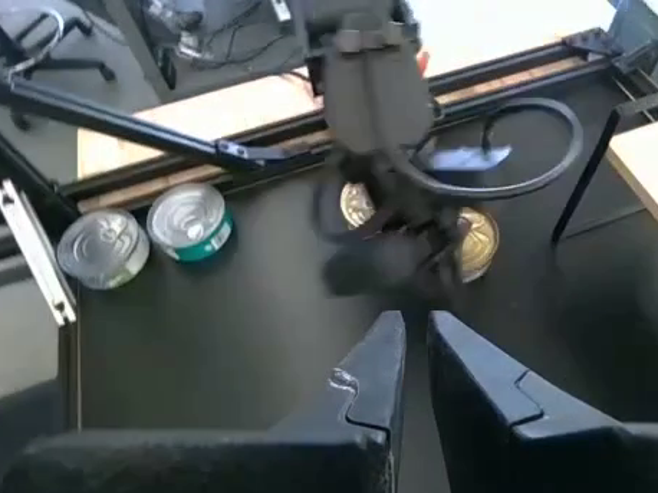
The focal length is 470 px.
Checking: how far is the teal-banded tin at pixel (188, 222) from my camera right now?
Options: 98.0 centimeters | 51.0 centimeters
51.0 centimeters
7 centimeters wide hole, the teal-banded tin at pixel (188, 222) pass or not
Options: Yes | No
No
Distance of the gold-lidded can at pixel (486, 229) from the lens?
Options: 30.5 centimeters | 45.5 centimeters
45.5 centimeters
